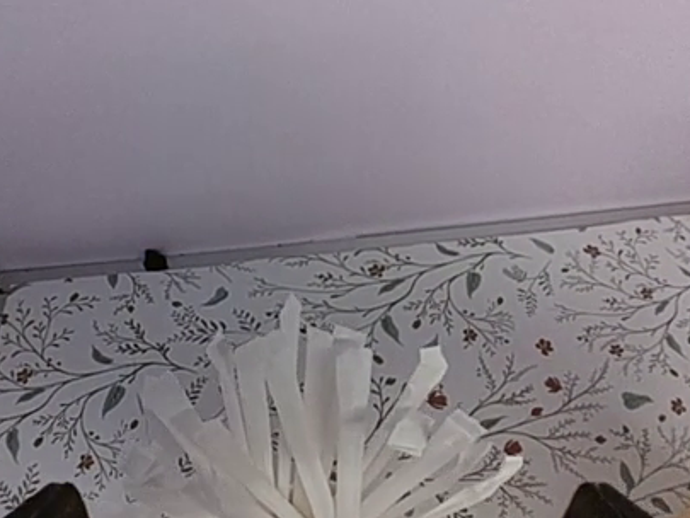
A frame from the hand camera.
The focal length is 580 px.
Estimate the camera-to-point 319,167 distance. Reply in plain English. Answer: Roughly 0.522 meters from the viewpoint.
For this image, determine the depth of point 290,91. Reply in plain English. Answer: 0.457 meters or so.
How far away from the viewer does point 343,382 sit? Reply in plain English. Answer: Close to 0.237 meters.
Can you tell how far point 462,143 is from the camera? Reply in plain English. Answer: Its depth is about 0.532 meters.
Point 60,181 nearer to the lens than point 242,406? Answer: Nope.
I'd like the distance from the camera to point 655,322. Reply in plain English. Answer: I'd say 0.525 meters.
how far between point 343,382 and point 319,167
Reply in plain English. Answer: Looks like 0.316 meters.
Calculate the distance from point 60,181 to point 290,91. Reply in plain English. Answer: 0.224 meters or so.
